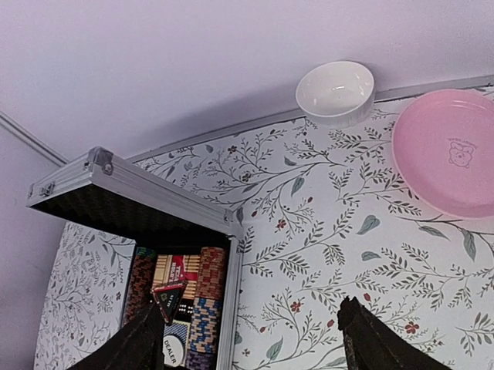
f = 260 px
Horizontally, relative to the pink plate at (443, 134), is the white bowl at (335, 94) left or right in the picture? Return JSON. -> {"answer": "left"}
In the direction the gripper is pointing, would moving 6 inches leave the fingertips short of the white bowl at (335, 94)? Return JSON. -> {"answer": true}
